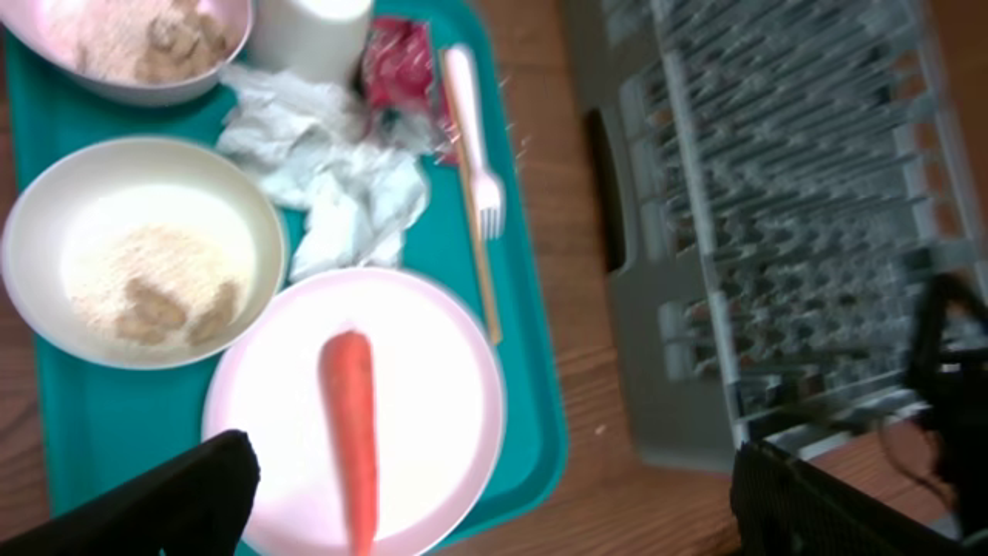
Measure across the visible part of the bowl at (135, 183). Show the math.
Real span ≈ 11.9 cm
Opposite edges: (144, 138), (144, 368)
Span in the image = 368 − 138 = 230 px
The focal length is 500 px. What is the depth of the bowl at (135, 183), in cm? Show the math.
Distance from the camera = focal length × real span / span in the image = 500 × 11.9 / 230 = 25.9 cm
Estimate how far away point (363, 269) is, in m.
0.325
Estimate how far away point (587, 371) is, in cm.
42.7
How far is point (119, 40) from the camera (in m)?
0.290
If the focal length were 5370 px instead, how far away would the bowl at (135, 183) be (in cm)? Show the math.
Distance from the camera = focal length × real span / span in the image = 5370 × 11.9 / 230 = 277.8 cm
